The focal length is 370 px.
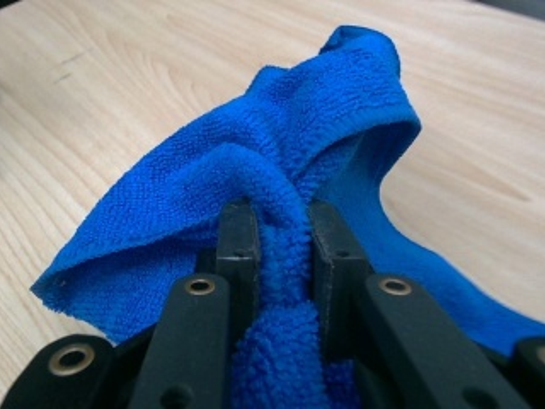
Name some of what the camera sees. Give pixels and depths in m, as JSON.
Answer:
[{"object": "blue cloth", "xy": [283, 161], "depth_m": 0.112}]

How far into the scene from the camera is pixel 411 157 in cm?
23.5

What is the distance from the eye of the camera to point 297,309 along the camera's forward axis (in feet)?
0.273

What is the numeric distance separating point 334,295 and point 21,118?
289 mm

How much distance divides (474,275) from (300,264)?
0.456 ft

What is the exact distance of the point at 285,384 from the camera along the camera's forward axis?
0.240 feet

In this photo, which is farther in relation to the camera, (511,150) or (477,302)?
(511,150)

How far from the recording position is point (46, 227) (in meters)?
0.207

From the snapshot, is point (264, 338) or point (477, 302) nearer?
point (264, 338)

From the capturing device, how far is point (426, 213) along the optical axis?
21.1 centimetres

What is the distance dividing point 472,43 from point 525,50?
0.037 metres

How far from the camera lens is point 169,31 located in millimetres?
329

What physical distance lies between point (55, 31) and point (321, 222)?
1.216ft

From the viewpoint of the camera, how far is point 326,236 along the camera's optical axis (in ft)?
0.281

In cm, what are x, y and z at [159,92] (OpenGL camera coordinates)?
(-8.7, 8.6, -27.7)

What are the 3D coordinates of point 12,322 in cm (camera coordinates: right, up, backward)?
(-13.0, -5.9, -17.5)

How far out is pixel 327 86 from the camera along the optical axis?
0.381 ft

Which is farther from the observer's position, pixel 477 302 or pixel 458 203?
pixel 458 203
